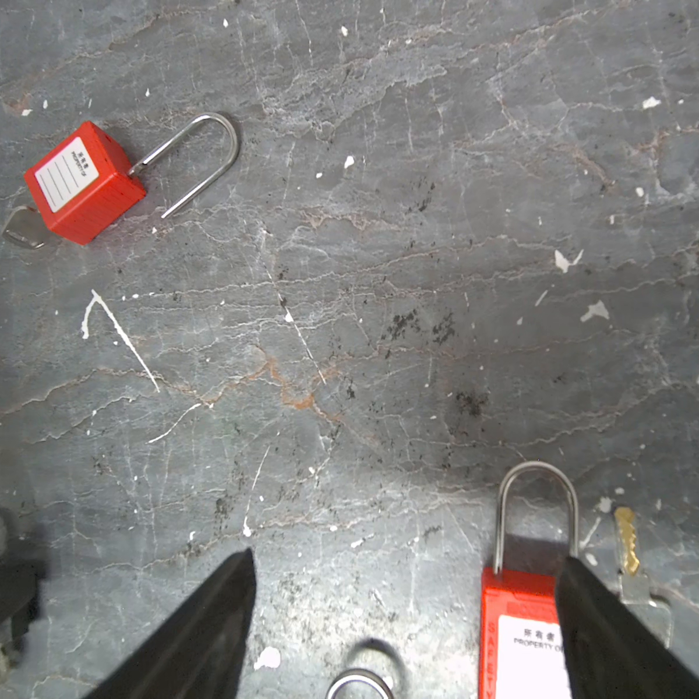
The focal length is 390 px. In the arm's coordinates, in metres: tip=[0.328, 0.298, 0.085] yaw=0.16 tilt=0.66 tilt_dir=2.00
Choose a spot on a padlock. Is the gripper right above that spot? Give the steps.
Padlock: pixel (519, 639)
Going straight down, the gripper lands at: (436, 507)
Error right in the picture ≈ 0.031 m
Error up in the picture ≈ -0.036 m
Picture right, in the arm's axes = (cos(yaw), sin(yaw)) = (cos(0.16), sin(0.16)) = (0.987, 0.159)
Picture up, in the arm's axes = (-sin(yaw), cos(yaw)) = (-0.159, 0.987)
Move = error right · picture right + error up · picture up = 0.031 · (0.987, 0.159) + (-0.036) · (-0.159, 0.987) = (0.036, -0.031) m
New position = tip + move = (0.328, 0.298) + (0.036, -0.031) = (0.364, 0.267) m
Length of the move = √(0.036² + (-0.031)²) = 0.048 m
Lined up (within 0.02 m)? 0.048 ≥ 0.02, so no
